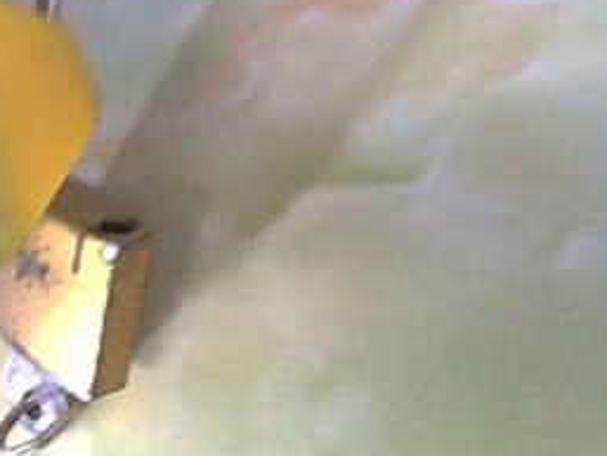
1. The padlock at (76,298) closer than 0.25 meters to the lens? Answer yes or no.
yes
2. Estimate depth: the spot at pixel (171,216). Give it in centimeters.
15 centimeters
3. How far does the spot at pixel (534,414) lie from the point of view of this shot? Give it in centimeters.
12 centimeters
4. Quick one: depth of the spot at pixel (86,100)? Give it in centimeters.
12 centimeters
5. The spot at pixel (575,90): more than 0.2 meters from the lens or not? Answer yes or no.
no
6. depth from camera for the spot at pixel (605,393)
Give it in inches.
5 inches
